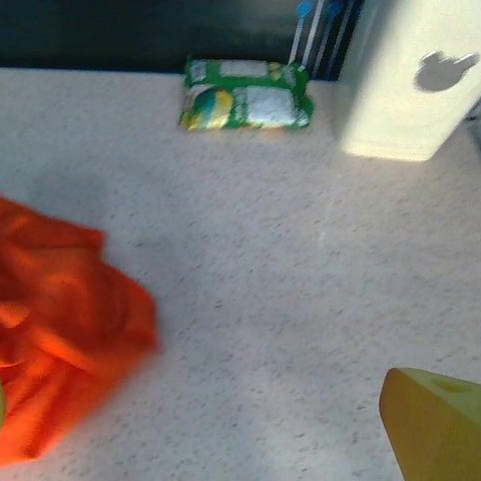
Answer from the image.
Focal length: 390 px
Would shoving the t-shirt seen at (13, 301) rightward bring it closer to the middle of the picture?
yes
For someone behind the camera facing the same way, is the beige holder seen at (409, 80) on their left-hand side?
no
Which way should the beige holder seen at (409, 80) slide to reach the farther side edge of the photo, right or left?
left
